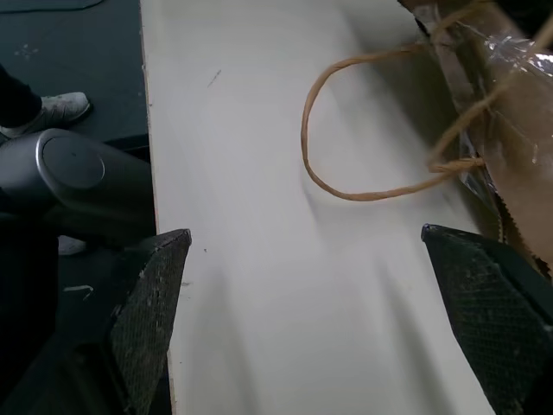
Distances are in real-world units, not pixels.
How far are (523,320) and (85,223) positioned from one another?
1.208ft

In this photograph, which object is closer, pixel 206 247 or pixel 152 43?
pixel 206 247

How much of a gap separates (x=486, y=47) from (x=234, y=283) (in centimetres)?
14.9

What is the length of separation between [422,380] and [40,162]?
331 millimetres

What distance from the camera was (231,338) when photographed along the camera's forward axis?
0.482ft

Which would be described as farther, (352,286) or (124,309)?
(352,286)

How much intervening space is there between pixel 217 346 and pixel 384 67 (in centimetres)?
19.5

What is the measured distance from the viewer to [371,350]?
0.482 feet

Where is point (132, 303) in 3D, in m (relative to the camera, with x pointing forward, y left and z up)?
(0.064, 0.026, -0.018)

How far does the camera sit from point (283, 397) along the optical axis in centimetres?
13.8

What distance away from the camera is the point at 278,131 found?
195mm

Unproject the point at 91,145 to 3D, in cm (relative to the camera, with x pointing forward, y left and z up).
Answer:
(34.7, 18.5, 6.3)

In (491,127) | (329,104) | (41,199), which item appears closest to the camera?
(491,127)

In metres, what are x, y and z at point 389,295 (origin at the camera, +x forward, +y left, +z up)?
(0.158, -0.055, -0.041)

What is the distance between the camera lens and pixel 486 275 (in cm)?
7.2

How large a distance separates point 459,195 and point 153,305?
168 mm

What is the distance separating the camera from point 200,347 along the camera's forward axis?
0.145 meters

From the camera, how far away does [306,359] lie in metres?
0.144

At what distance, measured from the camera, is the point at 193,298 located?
153mm

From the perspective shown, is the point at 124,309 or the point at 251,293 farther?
the point at 251,293

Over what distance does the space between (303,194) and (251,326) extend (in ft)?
0.231

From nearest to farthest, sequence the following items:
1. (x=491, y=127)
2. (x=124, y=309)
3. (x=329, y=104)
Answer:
(x=124, y=309) < (x=491, y=127) < (x=329, y=104)

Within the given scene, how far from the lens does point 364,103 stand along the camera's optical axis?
207mm
